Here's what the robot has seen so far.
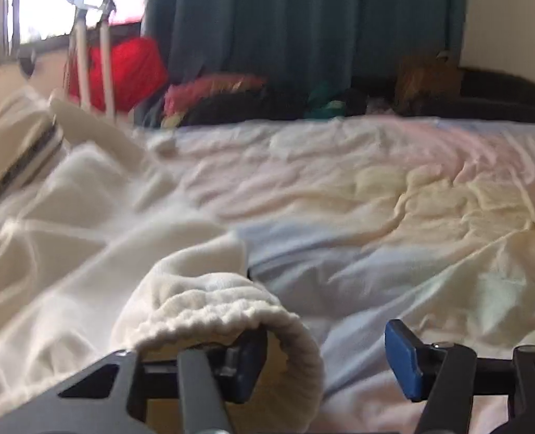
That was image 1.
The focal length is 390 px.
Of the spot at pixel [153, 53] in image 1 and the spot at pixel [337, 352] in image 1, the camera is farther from the spot at pixel [153, 53] in image 1.
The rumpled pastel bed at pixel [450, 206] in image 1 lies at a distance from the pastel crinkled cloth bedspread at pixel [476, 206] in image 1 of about 1.6 inches.
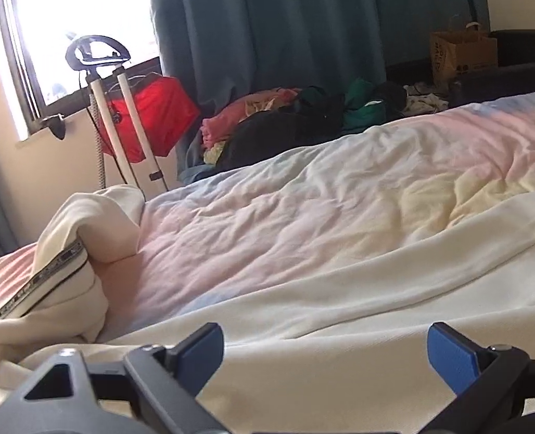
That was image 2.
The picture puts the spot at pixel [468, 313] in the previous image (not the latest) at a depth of 10.1 inches.
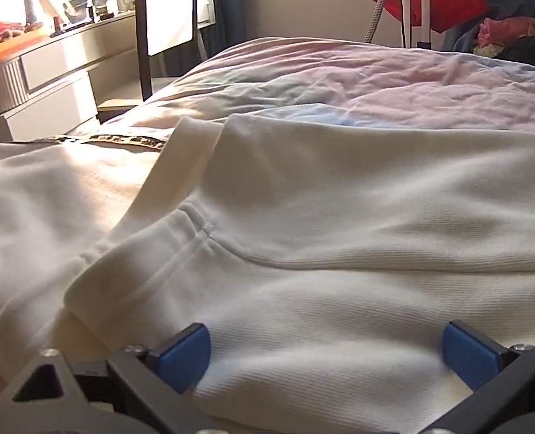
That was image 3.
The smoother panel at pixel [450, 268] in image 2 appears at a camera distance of 13.0 inches.
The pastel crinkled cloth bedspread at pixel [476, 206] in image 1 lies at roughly 17.9 inches from the camera.
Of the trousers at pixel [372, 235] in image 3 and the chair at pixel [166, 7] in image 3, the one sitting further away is the chair.
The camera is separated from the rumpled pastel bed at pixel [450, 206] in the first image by 17.8 inches.
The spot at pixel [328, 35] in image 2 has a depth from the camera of 61.3 inches.
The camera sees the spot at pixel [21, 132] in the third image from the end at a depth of 15.9 inches.
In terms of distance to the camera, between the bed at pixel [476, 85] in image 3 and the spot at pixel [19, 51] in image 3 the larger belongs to the spot at pixel [19, 51] in image 3.
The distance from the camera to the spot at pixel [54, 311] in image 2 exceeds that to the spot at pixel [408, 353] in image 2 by 4.0 inches.
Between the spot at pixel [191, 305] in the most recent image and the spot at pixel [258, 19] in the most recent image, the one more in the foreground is the spot at pixel [191, 305] in the most recent image.
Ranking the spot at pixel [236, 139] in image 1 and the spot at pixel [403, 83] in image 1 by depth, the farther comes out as the spot at pixel [403, 83] in image 1.
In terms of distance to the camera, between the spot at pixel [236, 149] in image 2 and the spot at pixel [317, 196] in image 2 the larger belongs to the spot at pixel [236, 149] in image 2.
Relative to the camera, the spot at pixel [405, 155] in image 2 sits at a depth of 22.8 inches.
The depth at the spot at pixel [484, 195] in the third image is 8.2 inches.
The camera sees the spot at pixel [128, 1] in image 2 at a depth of 61.0 inches.
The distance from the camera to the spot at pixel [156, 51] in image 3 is 52.4 inches.
